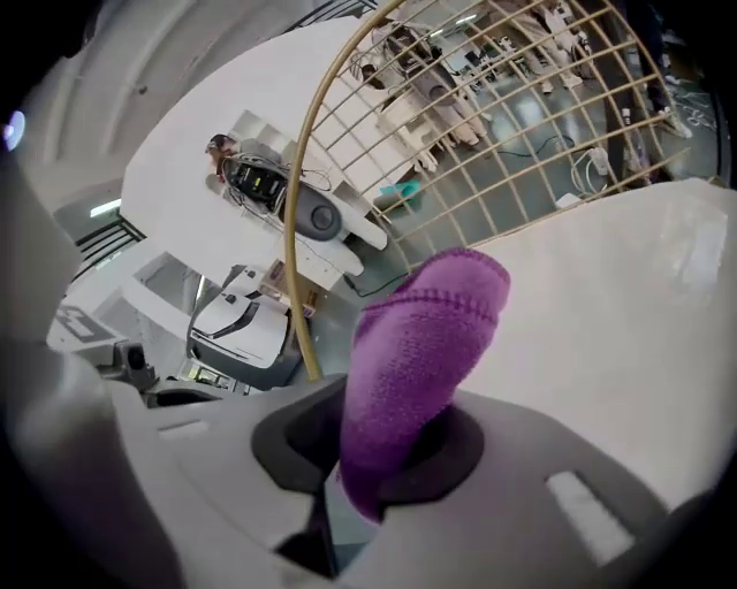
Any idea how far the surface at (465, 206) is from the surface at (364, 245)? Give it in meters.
1.063m
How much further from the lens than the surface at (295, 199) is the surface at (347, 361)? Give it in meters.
0.850m
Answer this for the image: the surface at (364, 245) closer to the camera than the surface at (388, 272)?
no
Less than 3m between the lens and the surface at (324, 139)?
yes
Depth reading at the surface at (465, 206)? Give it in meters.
0.887m
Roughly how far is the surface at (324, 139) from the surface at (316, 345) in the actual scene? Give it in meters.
1.997m
